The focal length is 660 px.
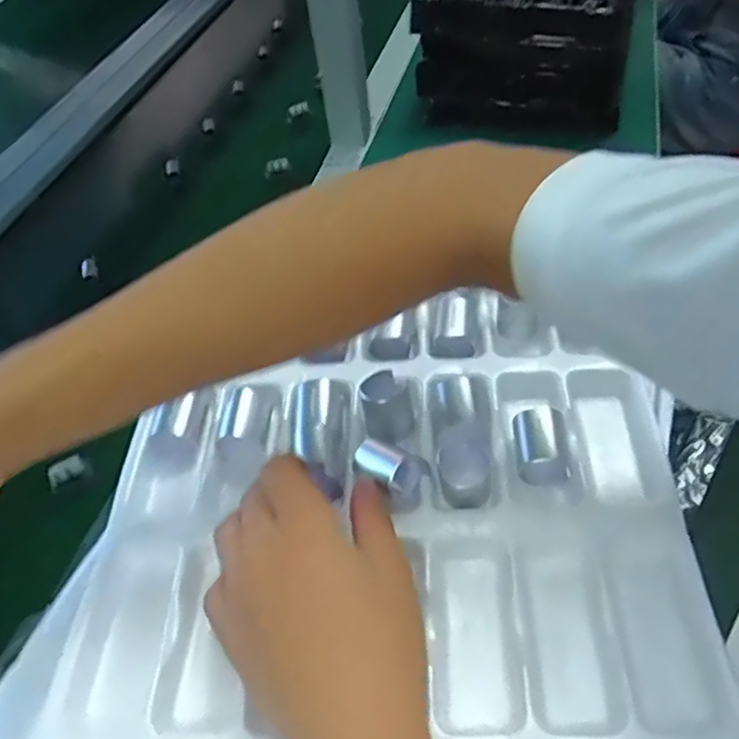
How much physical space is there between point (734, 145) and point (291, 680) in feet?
3.27

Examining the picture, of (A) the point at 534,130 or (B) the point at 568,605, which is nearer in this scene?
(B) the point at 568,605

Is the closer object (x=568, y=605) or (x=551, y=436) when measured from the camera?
(x=568, y=605)

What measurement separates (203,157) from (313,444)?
0.45m

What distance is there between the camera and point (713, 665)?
0.31 m

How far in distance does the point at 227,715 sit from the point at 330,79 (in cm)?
56.3

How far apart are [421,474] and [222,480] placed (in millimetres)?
123

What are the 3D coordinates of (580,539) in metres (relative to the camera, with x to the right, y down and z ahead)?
(0.113, 0.091, 0.356)

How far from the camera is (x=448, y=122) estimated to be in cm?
69.5

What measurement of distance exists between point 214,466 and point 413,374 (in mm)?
136

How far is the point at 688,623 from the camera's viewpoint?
1.054 feet

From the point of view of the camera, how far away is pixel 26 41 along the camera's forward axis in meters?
1.34

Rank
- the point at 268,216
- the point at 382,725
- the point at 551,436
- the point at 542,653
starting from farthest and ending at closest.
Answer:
the point at 551,436 > the point at 542,653 > the point at 268,216 > the point at 382,725

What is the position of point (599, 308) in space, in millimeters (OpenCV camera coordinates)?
(91, -24, 259)

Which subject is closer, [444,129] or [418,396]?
[418,396]

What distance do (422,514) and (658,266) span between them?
0.19 m

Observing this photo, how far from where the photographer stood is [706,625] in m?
0.32

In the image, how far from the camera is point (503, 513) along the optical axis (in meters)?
0.36

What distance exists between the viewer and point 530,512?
36.4cm

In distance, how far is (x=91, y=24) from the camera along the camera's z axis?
4.259 ft

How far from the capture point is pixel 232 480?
410mm

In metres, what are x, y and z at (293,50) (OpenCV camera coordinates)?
(-0.105, -0.444, 0.910)

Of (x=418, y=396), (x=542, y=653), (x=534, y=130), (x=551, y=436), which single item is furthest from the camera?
(x=534, y=130)
